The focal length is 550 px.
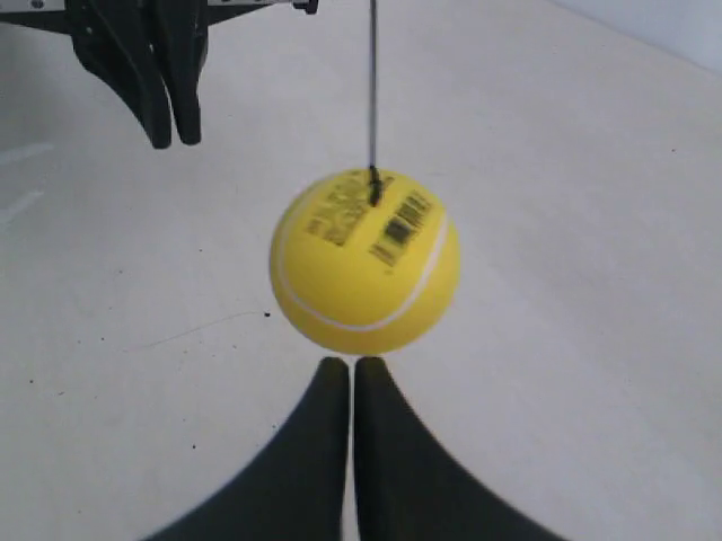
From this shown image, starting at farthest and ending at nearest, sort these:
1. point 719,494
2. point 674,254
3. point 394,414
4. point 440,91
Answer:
point 440,91 → point 674,254 → point 719,494 → point 394,414

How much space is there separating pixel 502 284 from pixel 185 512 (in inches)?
7.66

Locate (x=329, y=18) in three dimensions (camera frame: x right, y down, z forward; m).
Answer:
(-0.032, -0.248, 0.605)

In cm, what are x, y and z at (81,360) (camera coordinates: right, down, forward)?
(-14.5, 5.9, 29.4)

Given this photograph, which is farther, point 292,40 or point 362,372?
point 292,40

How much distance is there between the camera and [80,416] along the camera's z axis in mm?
269

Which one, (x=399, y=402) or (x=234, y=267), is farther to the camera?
(x=234, y=267)

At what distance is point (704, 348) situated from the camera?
10.63 inches

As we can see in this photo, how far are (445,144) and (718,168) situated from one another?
182 mm

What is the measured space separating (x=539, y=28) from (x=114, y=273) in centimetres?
46.6

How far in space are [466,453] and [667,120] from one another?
0.318m

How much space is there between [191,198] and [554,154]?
10.23 inches

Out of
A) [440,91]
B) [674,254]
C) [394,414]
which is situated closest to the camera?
[394,414]

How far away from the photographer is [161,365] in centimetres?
28.7

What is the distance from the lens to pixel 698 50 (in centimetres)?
47.6

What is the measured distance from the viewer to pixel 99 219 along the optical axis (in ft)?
1.228

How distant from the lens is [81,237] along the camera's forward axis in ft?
1.189

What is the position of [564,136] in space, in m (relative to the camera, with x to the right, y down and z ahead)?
(0.154, -0.083, 0.419)

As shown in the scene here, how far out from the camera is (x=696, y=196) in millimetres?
354

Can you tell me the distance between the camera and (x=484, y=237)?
1.128ft

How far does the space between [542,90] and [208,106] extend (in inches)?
11.18

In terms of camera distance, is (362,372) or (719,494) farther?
(719,494)

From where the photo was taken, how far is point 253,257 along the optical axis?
34.0 centimetres
